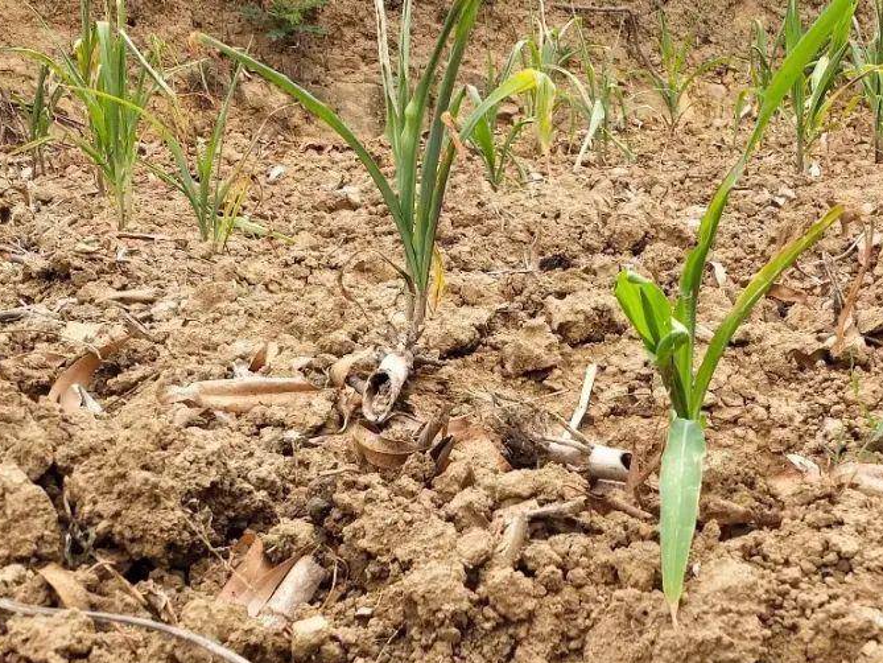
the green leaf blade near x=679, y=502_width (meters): 0.018
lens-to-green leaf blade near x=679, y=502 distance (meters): 0.692
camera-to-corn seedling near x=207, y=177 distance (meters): 1.176
